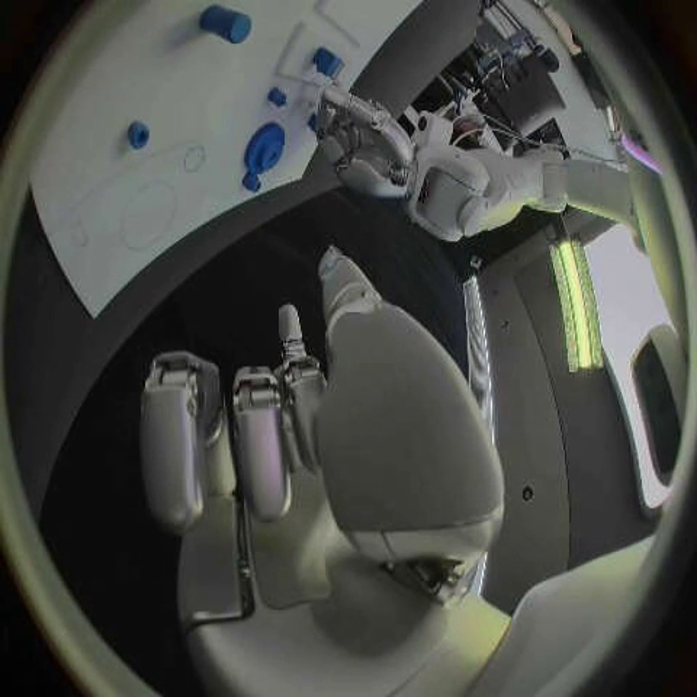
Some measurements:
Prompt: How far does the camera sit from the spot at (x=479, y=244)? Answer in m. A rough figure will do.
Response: 2.28

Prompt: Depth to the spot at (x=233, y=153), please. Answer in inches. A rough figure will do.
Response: 6

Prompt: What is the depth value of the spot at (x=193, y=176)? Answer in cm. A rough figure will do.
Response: 13

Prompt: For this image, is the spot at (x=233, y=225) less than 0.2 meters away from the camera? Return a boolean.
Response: False

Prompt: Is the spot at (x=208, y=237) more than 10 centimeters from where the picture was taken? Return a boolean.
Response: True

